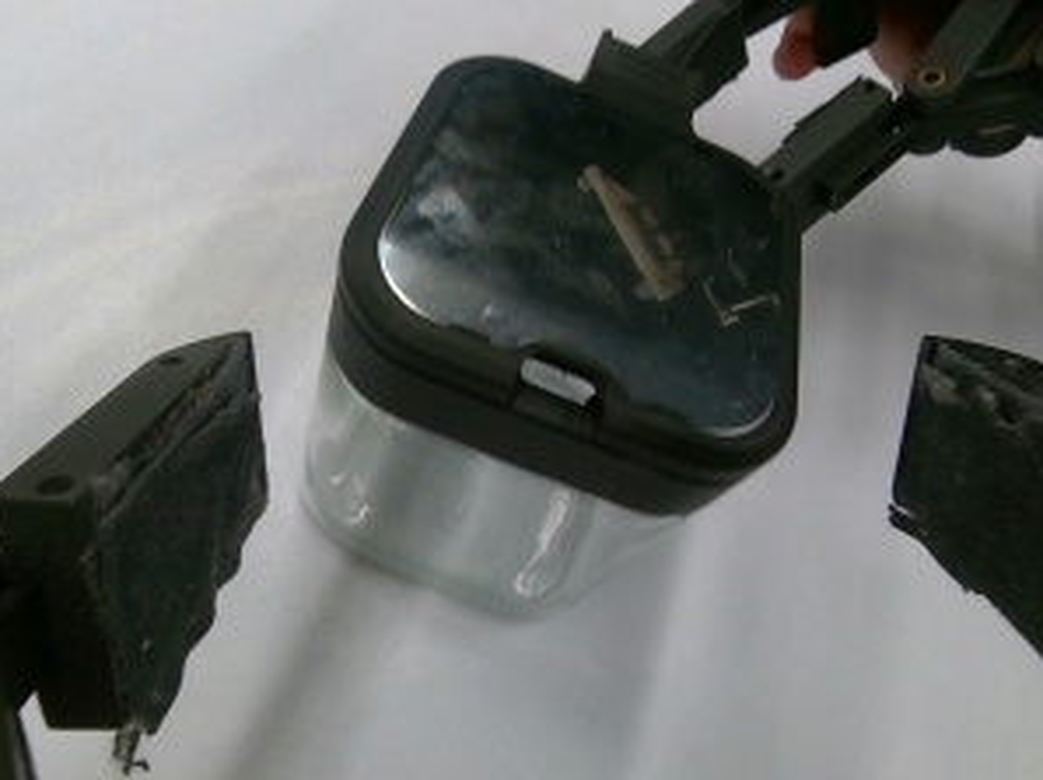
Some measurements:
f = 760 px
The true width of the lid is 2.8 inches.
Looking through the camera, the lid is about 4.5 inches away.
